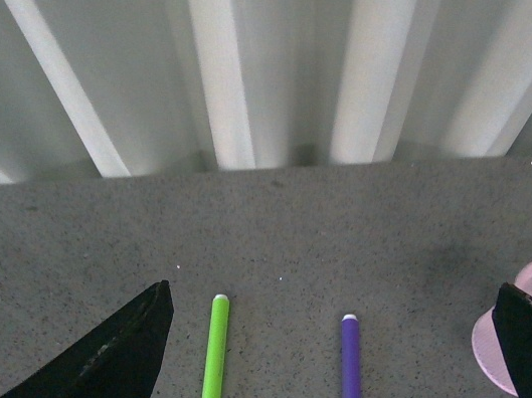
<question>If the gripper wants to steer clear of the green marker at column 214, row 369, which way should it move laterally?
A: right
B: left</question>
<answer>A: right</answer>
<question>Would the gripper's fingertips be past the green marker at column 214, row 369 after a 40 cm push forward?
A: No
B: Yes</question>
<answer>B: Yes</answer>
